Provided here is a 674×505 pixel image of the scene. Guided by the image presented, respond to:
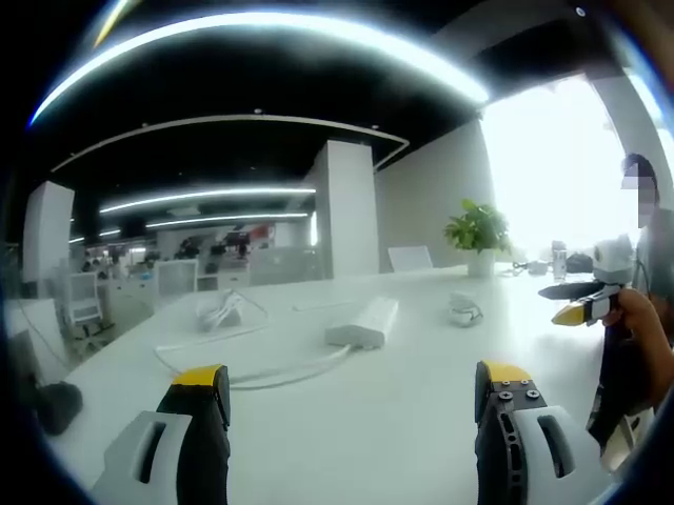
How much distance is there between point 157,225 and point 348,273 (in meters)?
4.163

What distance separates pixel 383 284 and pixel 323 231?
229.7 centimetres

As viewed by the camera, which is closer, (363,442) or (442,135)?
(363,442)

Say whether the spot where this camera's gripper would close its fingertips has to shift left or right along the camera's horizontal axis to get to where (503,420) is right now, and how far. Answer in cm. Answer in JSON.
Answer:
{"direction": "right", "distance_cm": 5.5}

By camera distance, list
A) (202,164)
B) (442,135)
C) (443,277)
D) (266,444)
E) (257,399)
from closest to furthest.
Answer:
(266,444), (257,399), (443,277), (442,135), (202,164)

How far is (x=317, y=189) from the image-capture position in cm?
324.8

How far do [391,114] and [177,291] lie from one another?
9.810ft

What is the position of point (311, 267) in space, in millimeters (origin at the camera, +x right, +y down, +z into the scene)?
(-228, 20, 1420)

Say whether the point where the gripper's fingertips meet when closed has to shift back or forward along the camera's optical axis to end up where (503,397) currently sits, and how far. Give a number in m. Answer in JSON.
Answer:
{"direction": "back", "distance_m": 0.065}

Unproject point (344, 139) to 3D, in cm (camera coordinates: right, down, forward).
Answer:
(-2.6, -179.9, 284.4)

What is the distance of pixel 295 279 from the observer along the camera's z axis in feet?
4.527

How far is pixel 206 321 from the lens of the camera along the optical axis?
0.364 metres

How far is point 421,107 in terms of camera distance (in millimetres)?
2121

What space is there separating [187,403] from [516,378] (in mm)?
138

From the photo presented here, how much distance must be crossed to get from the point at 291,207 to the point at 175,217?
261.0 centimetres

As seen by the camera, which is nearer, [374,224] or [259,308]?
[259,308]

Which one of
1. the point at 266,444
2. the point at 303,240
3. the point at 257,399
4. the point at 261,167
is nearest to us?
the point at 266,444

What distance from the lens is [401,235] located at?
3484 millimetres

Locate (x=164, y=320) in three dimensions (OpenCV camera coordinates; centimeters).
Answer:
(-47.3, 14.5, 42.3)

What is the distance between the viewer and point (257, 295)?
0.808 m

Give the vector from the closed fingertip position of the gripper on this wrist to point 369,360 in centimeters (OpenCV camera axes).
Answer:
(3.1, 7.2, 14.3)

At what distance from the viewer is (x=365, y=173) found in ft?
9.728

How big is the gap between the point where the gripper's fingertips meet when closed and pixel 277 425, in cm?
10.1

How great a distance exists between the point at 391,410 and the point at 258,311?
46.6cm

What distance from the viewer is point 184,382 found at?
0.236 ft

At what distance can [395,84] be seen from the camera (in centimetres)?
176.3

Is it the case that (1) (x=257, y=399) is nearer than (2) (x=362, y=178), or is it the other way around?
(1) (x=257, y=399)
